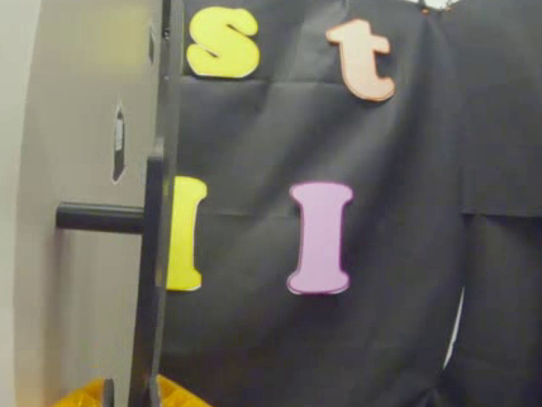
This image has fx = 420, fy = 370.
Q: Compute the depth of the spot at (332, 384) in camera coordinates.
A: The camera depth at the spot at (332, 384) is 101.7 cm.
Q: Depth to the spot at (395, 84), please.
A: The distance from the camera to the spot at (395, 84) is 106.3 cm.
Q: Tell me the distance between the camera and the spot at (445, 255).
A: Along the camera's viewing axis, the spot at (445, 255) is 106.8 cm out.
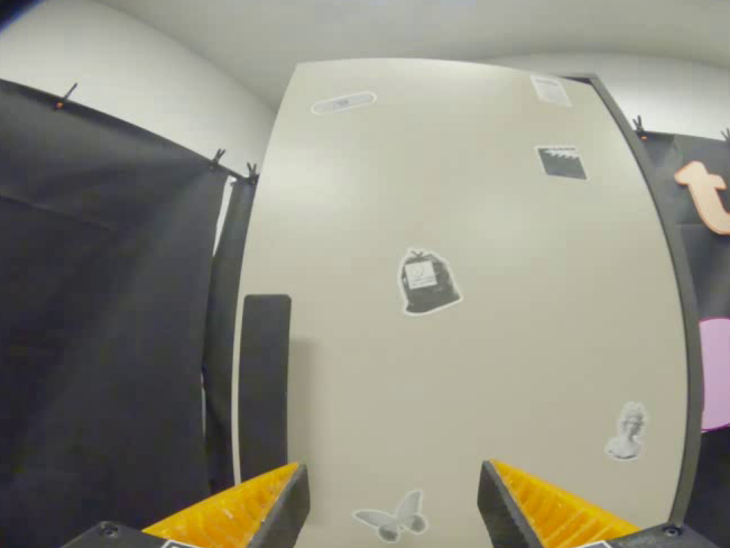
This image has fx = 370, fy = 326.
Q: Compute the depth of the spot at (497, 399) in camera coordinates.
A: The camera depth at the spot at (497, 399) is 22.5 cm.
Q: Depth to the spot at (487, 284), please.
A: The distance from the camera to the spot at (487, 284) is 25.8 cm.
Q: Tell me the distance between the camera and the spot at (649, 513).
A: Along the camera's viewing axis, the spot at (649, 513) is 15.1 cm out.
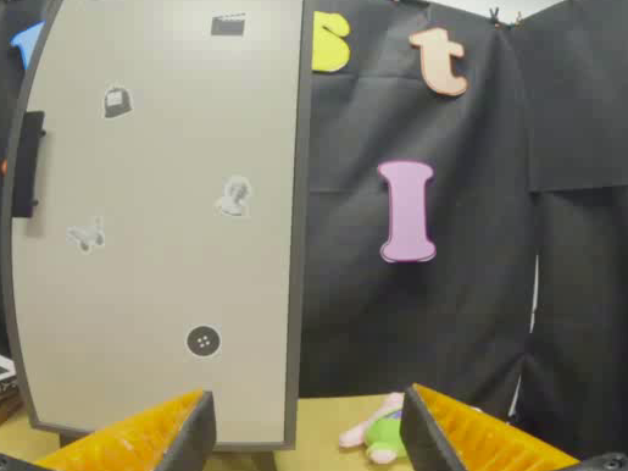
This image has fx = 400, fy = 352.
Q: Compute the depth of the handle at pixel (31, 162) in camera coordinates.
A: The camera depth at the handle at pixel (31, 162) is 36.0 cm.
Q: Depth to the cabinet door at pixel (166, 199), please.
A: The distance from the camera to the cabinet door at pixel (166, 199) is 42.3 cm.
Q: Tell me the distance between the camera and the spot at (6, 61).
A: Along the camera's viewing axis, the spot at (6, 61) is 79.1 cm out.
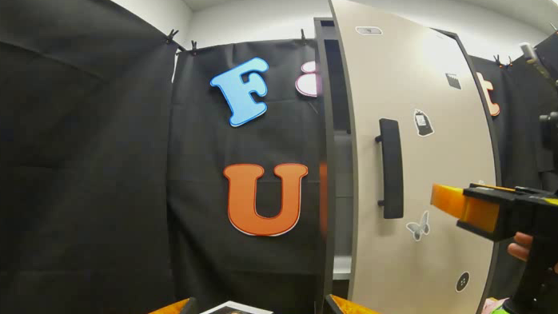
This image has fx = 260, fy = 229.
Q: Compute the depth of the spot at (90, 169) in camera coordinates.
A: The camera depth at the spot at (90, 169) is 64.9 cm.
Q: Depth to the spot at (267, 21), please.
A: The distance from the camera to the spot at (267, 21) is 167.6 cm.
Q: Tell me the distance between the camera and the spot at (342, 232).
A: Along the camera's viewing axis, the spot at (342, 232) is 42.3 cm out.
